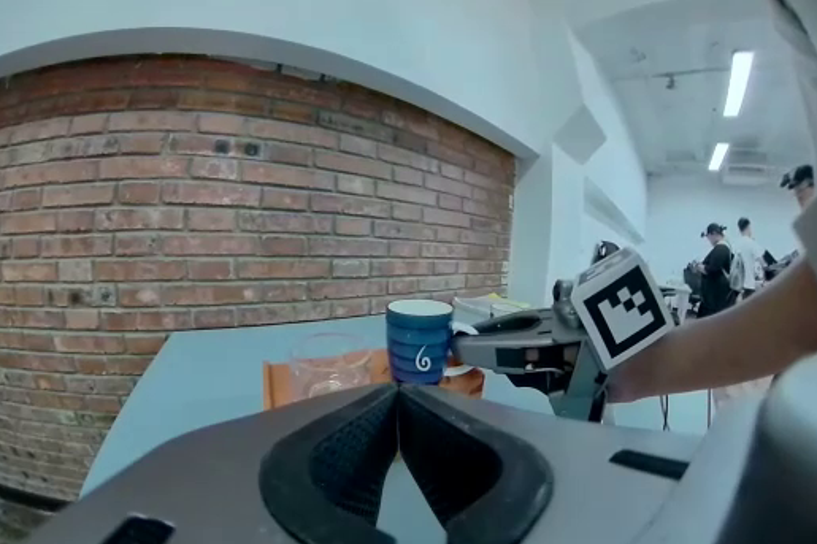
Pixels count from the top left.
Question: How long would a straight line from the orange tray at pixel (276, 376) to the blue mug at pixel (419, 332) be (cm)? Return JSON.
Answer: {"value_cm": 17.2}

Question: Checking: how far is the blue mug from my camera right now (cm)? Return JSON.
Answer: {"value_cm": 23.1}

